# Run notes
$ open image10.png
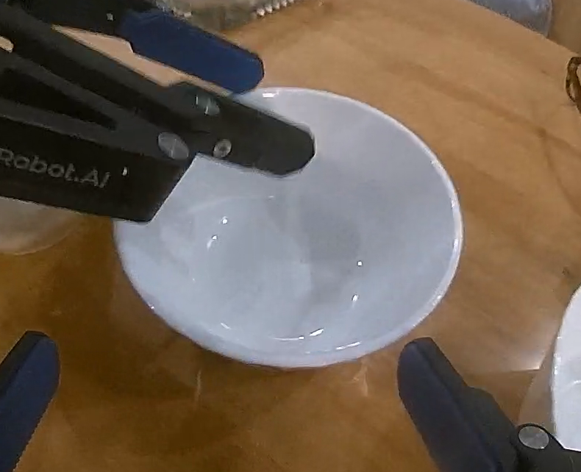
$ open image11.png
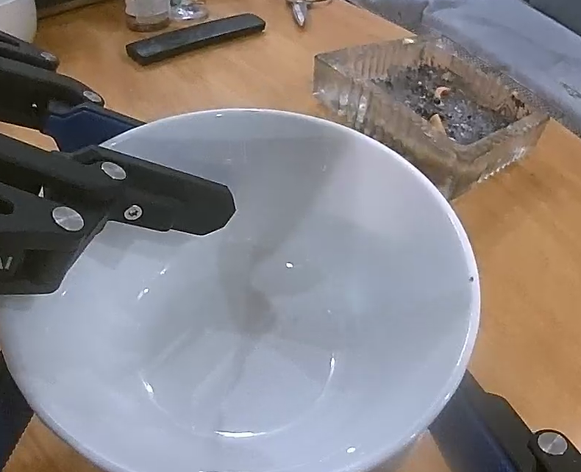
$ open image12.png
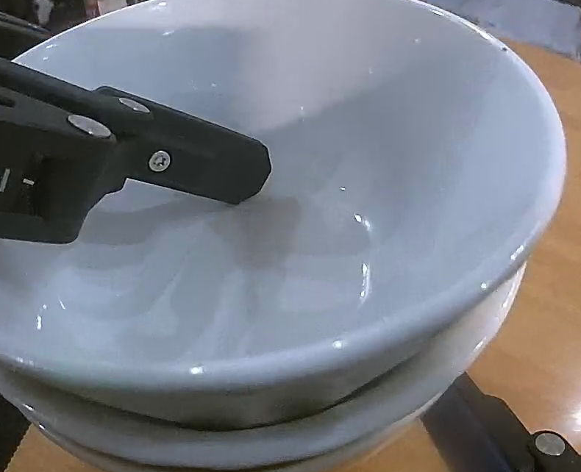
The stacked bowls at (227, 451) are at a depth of 2.1 inches.
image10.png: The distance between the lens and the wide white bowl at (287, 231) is 7.7 inches.
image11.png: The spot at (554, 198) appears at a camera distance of 12.8 inches.
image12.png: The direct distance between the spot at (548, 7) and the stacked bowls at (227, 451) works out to 56.1 inches.
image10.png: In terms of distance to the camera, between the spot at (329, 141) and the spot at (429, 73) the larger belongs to the spot at (429, 73).
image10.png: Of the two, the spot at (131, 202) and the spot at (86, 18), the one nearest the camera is the spot at (131, 202).
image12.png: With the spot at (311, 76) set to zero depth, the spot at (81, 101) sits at -2.2 inches.
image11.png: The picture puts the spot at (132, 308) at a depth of 5.2 inches.
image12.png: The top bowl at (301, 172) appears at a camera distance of 4.8 inches.
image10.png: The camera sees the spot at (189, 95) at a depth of 4.3 inches.
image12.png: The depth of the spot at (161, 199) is 4.8 inches.
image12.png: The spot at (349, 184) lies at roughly 4.7 inches from the camera.
